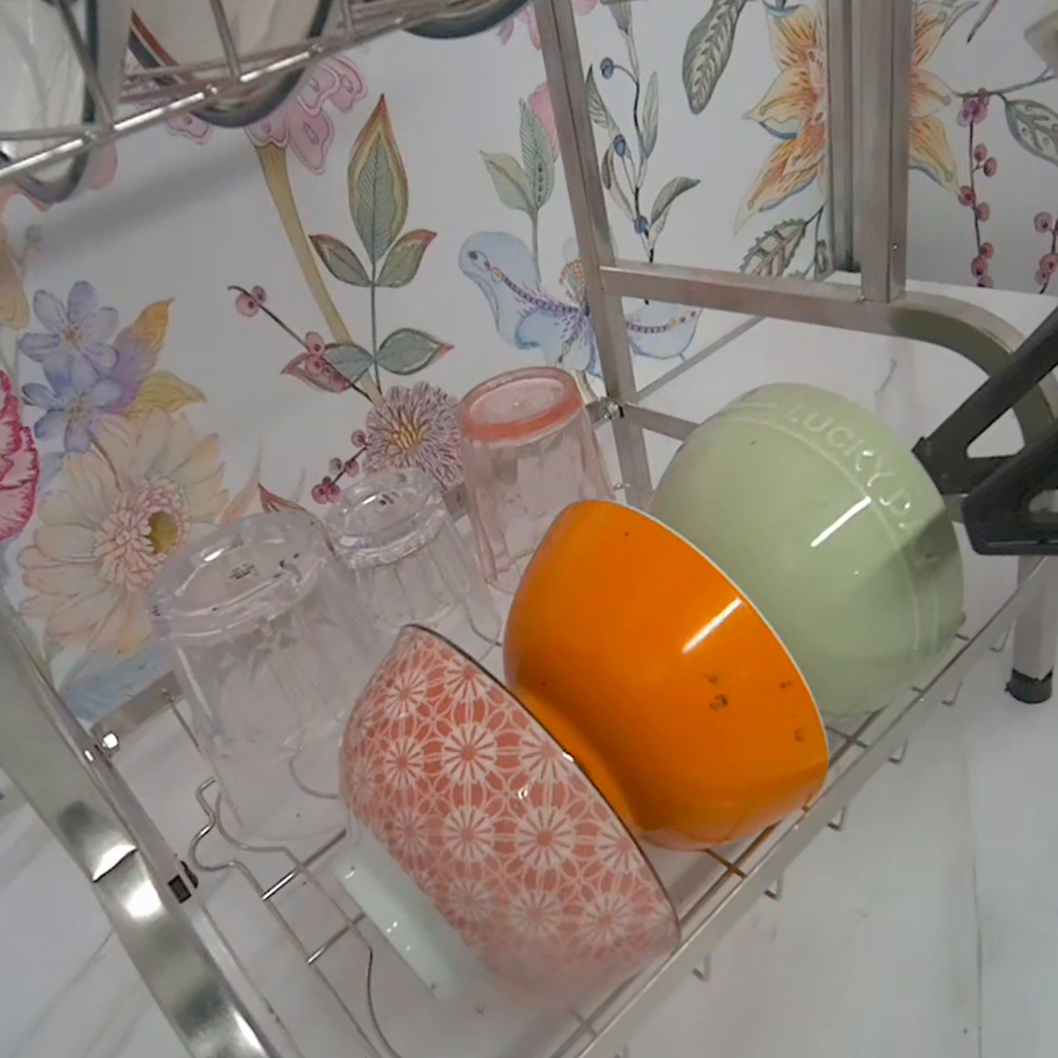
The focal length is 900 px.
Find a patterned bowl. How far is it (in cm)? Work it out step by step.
Pixel: (491, 867)
Edges: (358, 701), (598, 993)
Size in pixels = sqrt((598 - 358)^2 + (993 - 701)^2) = 378 px
True size ≈ 9.5 cm
Distance = focal length * true size / size in pixels = 900 * 9.5 / 378 = 22.6 cm
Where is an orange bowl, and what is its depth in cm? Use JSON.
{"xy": [650, 669], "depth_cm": 24.2}
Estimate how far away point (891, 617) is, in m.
0.273
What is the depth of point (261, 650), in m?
0.309
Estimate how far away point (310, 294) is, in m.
0.552
